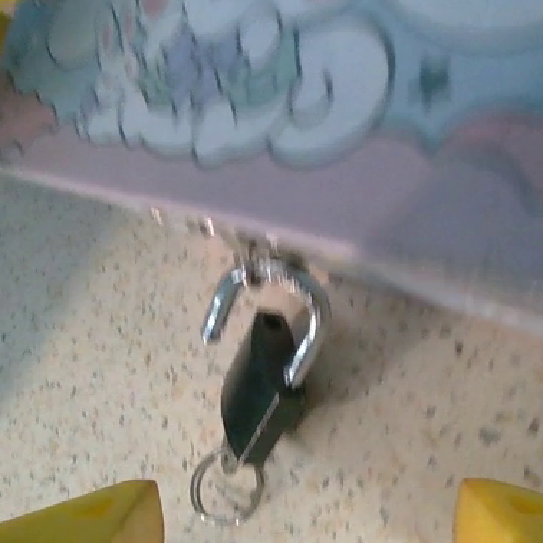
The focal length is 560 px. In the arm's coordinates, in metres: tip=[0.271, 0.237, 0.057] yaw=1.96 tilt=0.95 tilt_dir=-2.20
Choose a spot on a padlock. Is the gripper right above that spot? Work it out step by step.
Padlock: pixel (259, 381)
Spot straight below the gripper: (432, 499)
Offset right in the picture ~ -0.035 m
Offset up in the picture ~ 0.028 m
Picture right, in the arm's axes = (cos(yaw), sin(yaw)) = (cos(1.96), sin(1.96)) = (-0.379, 0.925)
Picture up, in the arm's axes = (-sin(yaw), cos(yaw)) = (-0.925, -0.379)
Move = offset right * picture right + offset up * picture up = -0.035 * (-0.379, 0.925) + 0.028 * (-0.925, -0.379) = (-0.013, -0.043) m
Target = tip + move = (0.271, 0.237) + (-0.013, -0.043) = (0.258, 0.194) m
Length of the move = sqrt((-0.013)**2 + (-0.043)**2) = 0.045 m
Lined up (within 0.02 m)? 0.045 >= 0.02, so no
